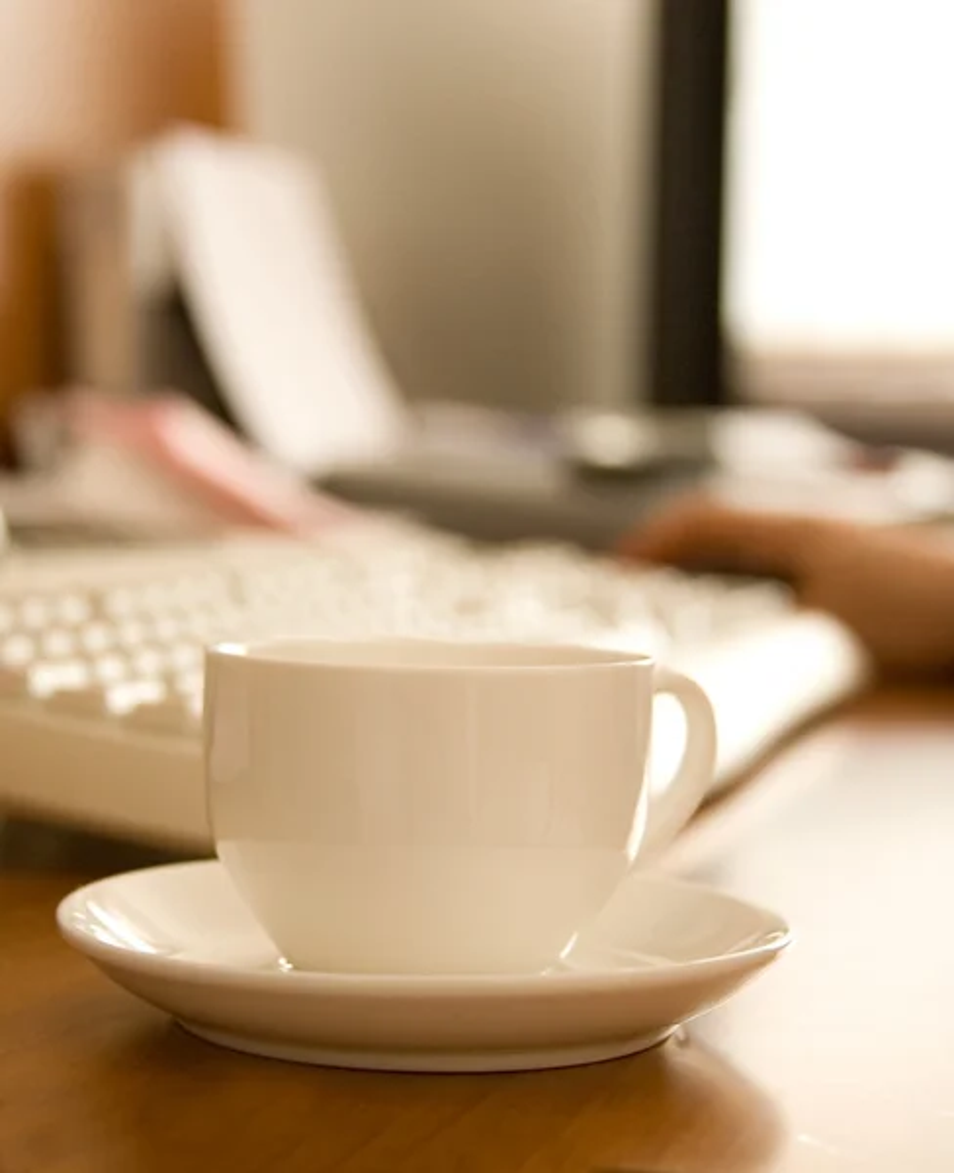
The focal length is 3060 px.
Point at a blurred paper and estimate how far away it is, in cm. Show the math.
Pixel: (274, 302)
Opposite edges: (196, 130), (348, 458)
Span in the image = sqrt((348 - 196)**2 + (458 - 130)**2) = 362 px
Actual span ~ 19.5 cm
Depth = focal length * actual span / span in the image = 3060 * 19.5 / 362 = 164.8 cm
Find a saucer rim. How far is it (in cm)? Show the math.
Pixel: (419, 982)
Opposite edges: (61, 935), (788, 947)
Span in the image = sqrt((788 - 61)**2 + (947 - 935)**2) = 727 px
Actual span ~ 13.4 cm
Depth = focal length * actual span / span in the image = 3060 * 13.4 / 727 = 56.4 cm
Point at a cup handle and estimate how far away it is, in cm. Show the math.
Pixel: (689, 767)
Opposite edges: (667, 845), (694, 681)
Span in the image = sqrt((694 - 667)**2 + (845 - 681)**2) = 166 px
Actual span ~ 3.6 cm
Depth = focal length * actual span / span in the image = 3060 * 3.6 / 166 = 66.4 cm
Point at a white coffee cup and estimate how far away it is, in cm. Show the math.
Pixel: (436, 796)
Opposite edges: (210, 804), (706, 784)
Span in the image = sqrt((706 - 210)**2 + (804 - 784)**2) = 496 px
Actual span ~ 9.7 cm
Depth = focal length * actual span / span in the image = 3060 * 9.7 / 496 = 59.8 cm
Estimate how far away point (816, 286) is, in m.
2.015
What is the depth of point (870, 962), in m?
0.662
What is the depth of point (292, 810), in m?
0.596
